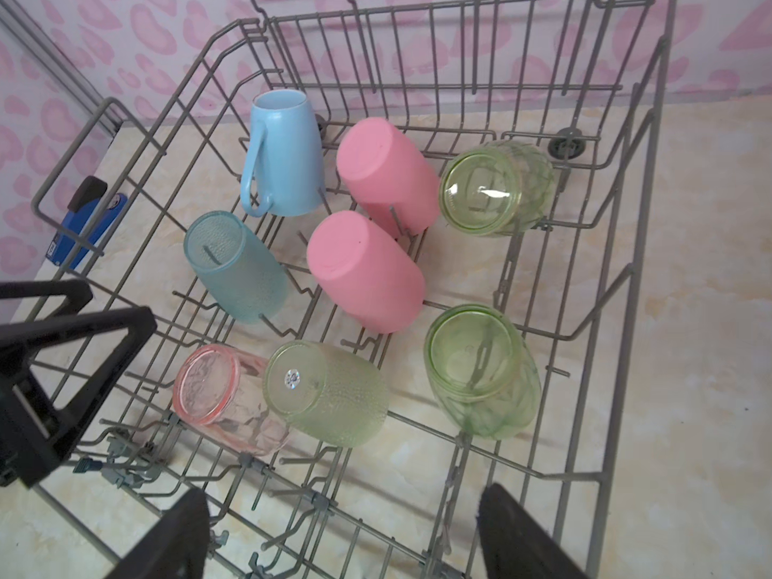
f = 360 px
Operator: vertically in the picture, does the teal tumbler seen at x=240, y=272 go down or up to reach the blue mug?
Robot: Up.
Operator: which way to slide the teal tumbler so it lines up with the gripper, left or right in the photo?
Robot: Right.
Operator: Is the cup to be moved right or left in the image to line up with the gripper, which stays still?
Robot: Left.
